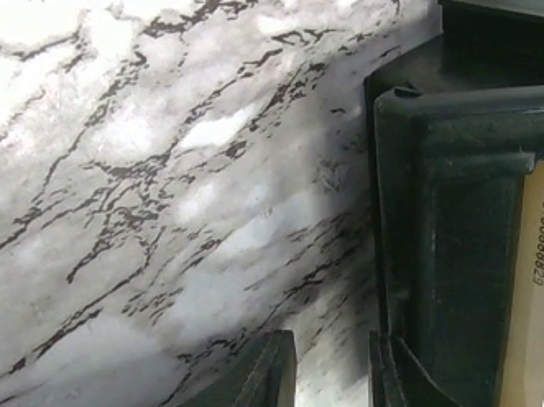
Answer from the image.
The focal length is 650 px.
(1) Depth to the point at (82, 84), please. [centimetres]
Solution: The camera is 10.1 cm from the point at (82, 84).
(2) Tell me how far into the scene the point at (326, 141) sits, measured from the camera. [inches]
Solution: That's 5.7 in.
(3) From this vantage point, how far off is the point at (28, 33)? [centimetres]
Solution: It's roughly 9.3 cm from the lens.
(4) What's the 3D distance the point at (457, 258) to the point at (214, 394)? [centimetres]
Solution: Best guess: 5.5 cm.
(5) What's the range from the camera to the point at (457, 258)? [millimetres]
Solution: 125 mm or so.
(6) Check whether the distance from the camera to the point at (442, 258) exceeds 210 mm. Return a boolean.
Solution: False
